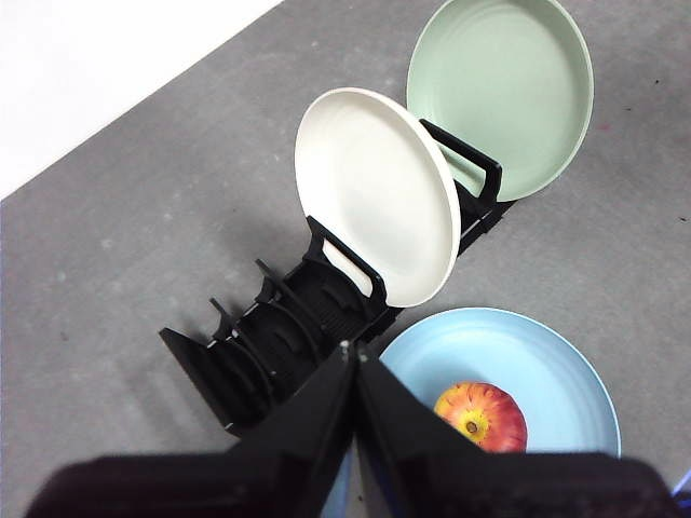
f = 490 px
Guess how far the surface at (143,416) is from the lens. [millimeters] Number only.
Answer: 489
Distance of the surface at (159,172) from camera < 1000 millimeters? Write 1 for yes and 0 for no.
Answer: 1
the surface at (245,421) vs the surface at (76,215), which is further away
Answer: surface at (76,215)
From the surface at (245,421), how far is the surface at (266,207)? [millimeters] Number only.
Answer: 272
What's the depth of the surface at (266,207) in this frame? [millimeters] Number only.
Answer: 596
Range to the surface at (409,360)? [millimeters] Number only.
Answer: 454
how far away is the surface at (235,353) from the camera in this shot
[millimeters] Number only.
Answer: 482
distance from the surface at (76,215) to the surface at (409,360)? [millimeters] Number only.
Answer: 490
